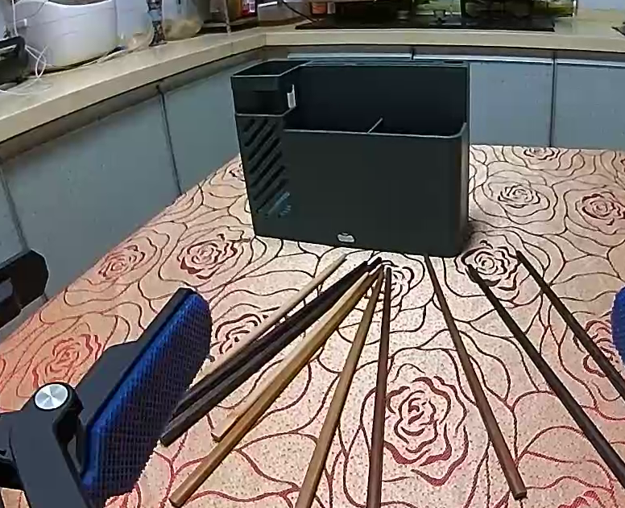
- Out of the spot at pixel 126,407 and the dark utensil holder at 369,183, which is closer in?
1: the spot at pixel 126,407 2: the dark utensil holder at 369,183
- 1
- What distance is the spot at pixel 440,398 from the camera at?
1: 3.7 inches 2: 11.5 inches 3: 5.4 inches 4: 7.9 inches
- 2
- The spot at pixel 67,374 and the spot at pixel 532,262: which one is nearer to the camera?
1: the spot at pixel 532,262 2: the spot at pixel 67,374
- 2
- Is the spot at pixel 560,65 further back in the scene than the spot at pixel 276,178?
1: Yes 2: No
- 1
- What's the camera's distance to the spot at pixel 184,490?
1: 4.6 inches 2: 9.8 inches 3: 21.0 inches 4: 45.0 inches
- 2
